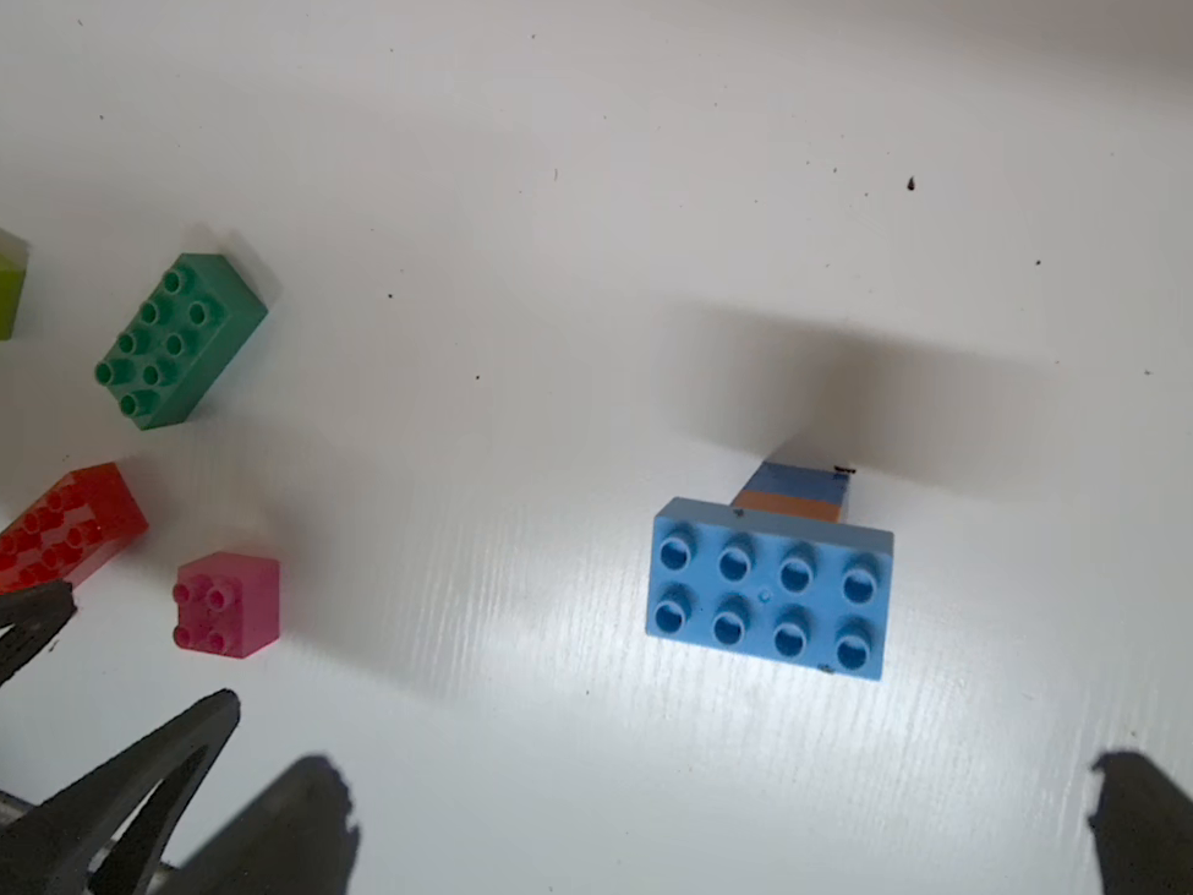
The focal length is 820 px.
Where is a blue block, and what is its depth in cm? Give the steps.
Pixel: (766, 584)
Endpoints: (651, 568), (887, 606)
Size in pixels = √((887 - 651)² + (606 - 568)²) = 239 px
Actual size ≈ 6.1 cm
Distance from the camera = focal length · actual size / size in pixels = 820 · 6.1 / 239 = 20.9 cm
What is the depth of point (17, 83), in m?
0.350
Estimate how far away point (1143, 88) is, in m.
0.258
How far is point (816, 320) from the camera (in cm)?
28.3
